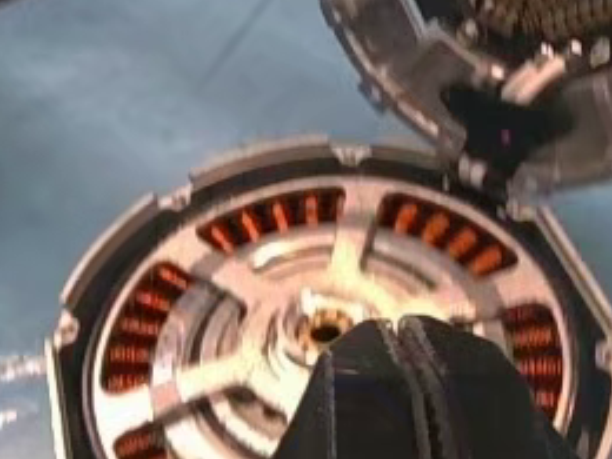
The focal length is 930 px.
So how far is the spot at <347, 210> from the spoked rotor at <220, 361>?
Approx. 1.5 inches

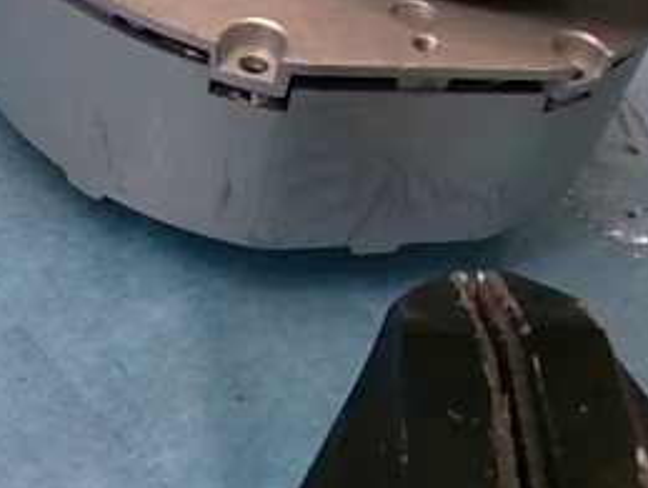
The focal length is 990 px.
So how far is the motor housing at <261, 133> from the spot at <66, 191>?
Approx. 1.2 inches

